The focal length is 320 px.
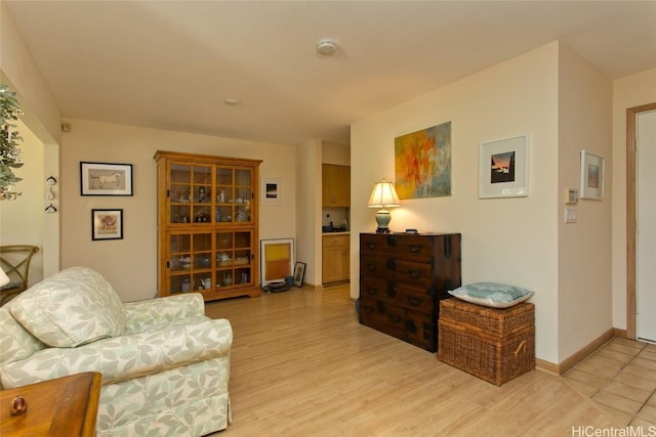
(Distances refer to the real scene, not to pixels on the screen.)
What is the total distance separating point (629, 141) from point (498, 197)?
1425mm

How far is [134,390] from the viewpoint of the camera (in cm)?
150

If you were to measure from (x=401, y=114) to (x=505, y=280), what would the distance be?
1970 mm

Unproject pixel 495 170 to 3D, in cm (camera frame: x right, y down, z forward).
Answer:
(136, -39, 264)

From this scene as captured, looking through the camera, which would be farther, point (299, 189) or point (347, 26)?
point (299, 189)

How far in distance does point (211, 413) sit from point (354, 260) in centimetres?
271

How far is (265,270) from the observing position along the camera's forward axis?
506cm

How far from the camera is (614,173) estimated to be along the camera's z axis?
2.96 metres

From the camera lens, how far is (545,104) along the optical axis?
2.34 metres

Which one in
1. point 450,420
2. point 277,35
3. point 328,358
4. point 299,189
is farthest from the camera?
point 299,189

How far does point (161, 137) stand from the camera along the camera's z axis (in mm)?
4441

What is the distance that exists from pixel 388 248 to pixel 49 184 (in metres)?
3.63

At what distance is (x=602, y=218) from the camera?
9.27 feet

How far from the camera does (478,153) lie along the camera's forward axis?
277 cm

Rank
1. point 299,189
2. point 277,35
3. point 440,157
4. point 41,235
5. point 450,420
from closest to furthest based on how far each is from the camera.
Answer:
1. point 450,420
2. point 277,35
3. point 440,157
4. point 41,235
5. point 299,189

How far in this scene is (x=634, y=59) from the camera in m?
2.59

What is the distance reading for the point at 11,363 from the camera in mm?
1306

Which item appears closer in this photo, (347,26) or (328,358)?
(347,26)

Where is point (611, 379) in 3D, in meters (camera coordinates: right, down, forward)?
(1.94, 1.10, 2.22)

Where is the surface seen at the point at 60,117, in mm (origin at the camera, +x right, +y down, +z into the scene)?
(-3111, -1182, 3785)

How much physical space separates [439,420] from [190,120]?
400 centimetres

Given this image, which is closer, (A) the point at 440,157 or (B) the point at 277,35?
(B) the point at 277,35

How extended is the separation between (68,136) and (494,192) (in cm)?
469
